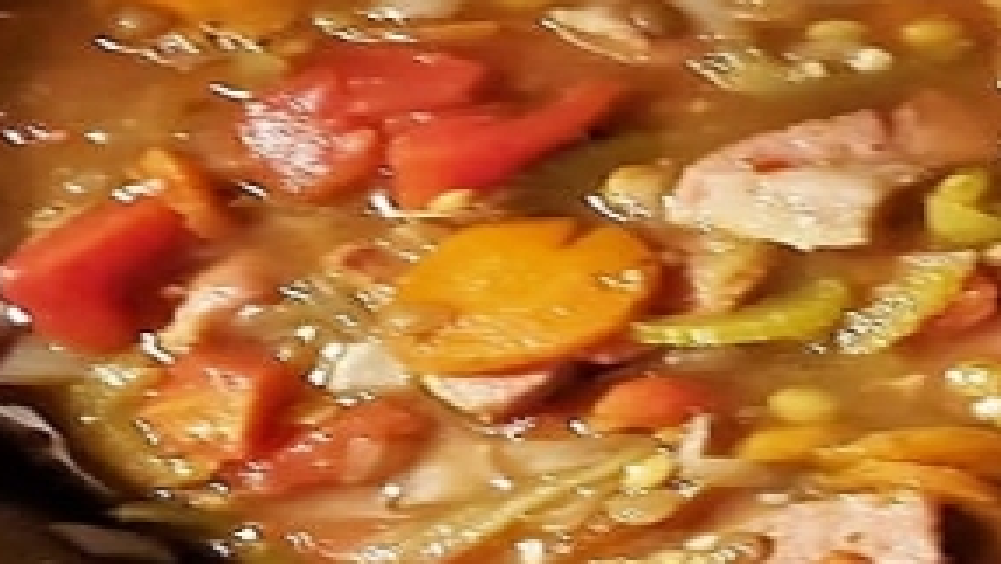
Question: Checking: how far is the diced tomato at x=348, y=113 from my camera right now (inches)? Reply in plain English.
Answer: The z-distance from the camera to the diced tomato at x=348, y=113 is 19.2 inches.

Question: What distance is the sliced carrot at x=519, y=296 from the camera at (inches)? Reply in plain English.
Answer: The sliced carrot at x=519, y=296 is at a depth of 18.3 inches.

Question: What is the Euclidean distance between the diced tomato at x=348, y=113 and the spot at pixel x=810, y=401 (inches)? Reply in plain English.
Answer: In the real scene, the diced tomato at x=348, y=113 and the spot at pixel x=810, y=401 are separated by 2.7 inches, point to point.

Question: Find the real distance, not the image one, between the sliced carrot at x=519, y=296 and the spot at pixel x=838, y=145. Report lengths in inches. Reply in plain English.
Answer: The distance of the sliced carrot at x=519, y=296 from the spot at pixel x=838, y=145 is about 1.6 inches.

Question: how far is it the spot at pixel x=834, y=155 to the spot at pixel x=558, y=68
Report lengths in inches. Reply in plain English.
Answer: The spot at pixel x=558, y=68 lies at a distance from the spot at pixel x=834, y=155 of about 1.5 inches.

